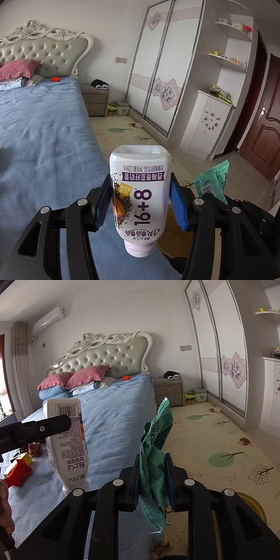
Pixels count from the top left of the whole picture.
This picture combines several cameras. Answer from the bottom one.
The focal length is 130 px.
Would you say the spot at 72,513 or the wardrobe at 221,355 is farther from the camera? The wardrobe at 221,355
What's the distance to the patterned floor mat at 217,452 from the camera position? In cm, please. Roughly 87.5 cm
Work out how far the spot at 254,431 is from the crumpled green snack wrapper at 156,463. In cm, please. Roughly 142.4 cm
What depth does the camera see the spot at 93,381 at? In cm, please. Roughly 165.2 cm
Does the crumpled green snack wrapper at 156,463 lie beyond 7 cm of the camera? Yes
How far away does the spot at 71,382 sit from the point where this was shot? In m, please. Roughly 1.677 m
